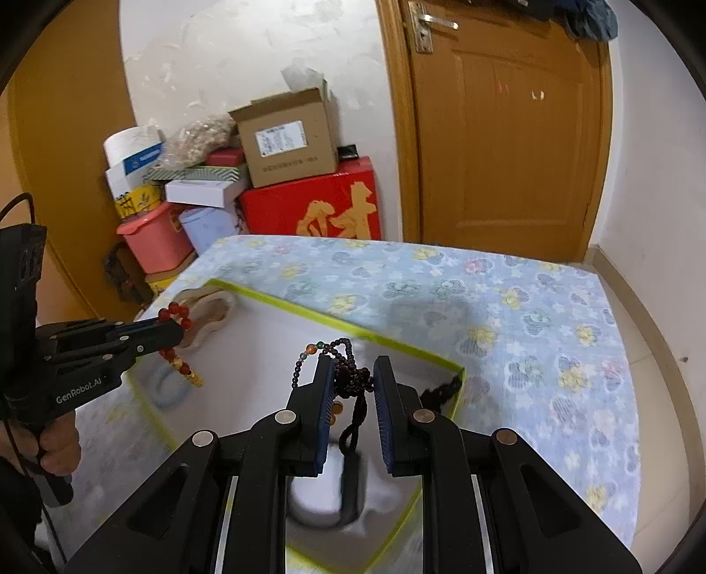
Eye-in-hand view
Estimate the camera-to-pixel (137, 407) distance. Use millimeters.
196 mm
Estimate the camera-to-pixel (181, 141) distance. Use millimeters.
533 mm
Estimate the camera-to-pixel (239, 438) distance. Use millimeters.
70 mm
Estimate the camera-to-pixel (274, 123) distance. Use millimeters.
586 mm
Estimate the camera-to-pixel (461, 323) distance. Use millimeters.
228 mm
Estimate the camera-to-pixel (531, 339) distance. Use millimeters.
199 mm
